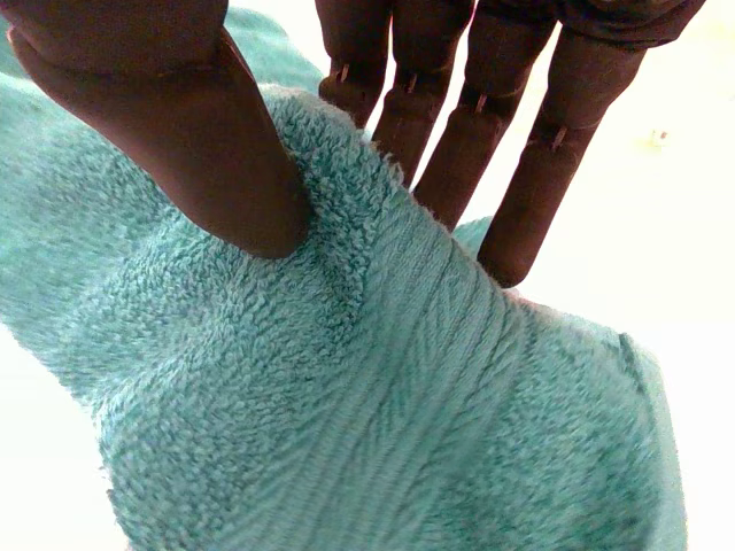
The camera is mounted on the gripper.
Q1. what is distance of the spot at [690, 145] to the camera
Options: 33.4 inches | 62.6 inches | 17.8 inches | 117.3 inches
A1. 17.8 inches

Q2. depth of the spot at [709, 341]
Options: 28.0 inches | 14.9 inches
A2. 14.9 inches

Q3. What is the distance between the camera and the spot at [678, 130]?
Options: 18.0 inches | 35.1 inches | 9.2 inches | 4.7 inches
A3. 18.0 inches

Q4. How far away from the viewer does the spot at [713, 237] sit?
Options: 18.2 inches | 117.8 inches | 33.9 inches | 63.1 inches
A4. 18.2 inches

Q5. Checking: how far is the spot at [654, 188] from my camera right now?
Options: 9.8 inches | 19.1 inches | 5.0 inches
A5. 19.1 inches

